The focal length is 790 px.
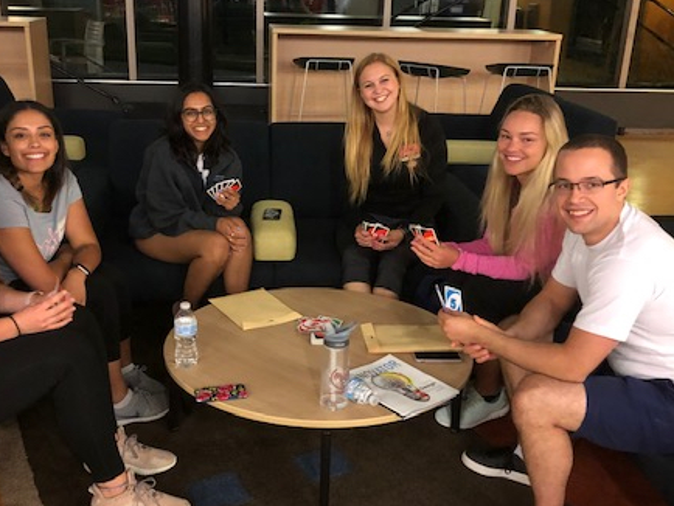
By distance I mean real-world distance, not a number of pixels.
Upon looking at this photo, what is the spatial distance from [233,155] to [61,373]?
1628mm

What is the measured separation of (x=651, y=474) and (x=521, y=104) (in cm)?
129

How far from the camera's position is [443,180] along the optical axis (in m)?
3.56

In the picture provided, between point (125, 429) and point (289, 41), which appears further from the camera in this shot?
point (289, 41)

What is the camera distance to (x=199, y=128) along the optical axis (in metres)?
3.30

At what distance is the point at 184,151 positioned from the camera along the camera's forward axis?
11.0ft

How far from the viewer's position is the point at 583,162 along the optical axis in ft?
6.74

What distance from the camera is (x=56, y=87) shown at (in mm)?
7809

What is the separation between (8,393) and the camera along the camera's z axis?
2009 millimetres

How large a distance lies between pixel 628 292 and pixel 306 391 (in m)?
0.90

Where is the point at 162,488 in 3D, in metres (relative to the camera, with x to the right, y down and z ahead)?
(-0.55, 0.74, 2.46)

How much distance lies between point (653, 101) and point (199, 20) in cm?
508

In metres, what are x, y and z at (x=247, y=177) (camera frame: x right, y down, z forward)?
(-0.44, -0.37, 3.87)

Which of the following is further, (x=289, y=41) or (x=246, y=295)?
(x=289, y=41)

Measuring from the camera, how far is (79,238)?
2.88 meters

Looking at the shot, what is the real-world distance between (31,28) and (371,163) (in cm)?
436

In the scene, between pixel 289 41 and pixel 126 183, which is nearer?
pixel 126 183

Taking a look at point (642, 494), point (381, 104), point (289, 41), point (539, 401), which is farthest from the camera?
point (289, 41)

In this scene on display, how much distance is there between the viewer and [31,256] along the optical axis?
102 inches

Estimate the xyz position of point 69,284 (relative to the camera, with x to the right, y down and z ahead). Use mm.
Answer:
(-903, 107, 2637)

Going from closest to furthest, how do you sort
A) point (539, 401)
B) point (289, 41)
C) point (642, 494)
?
point (539, 401)
point (642, 494)
point (289, 41)

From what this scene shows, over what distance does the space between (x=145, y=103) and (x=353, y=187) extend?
16.5ft
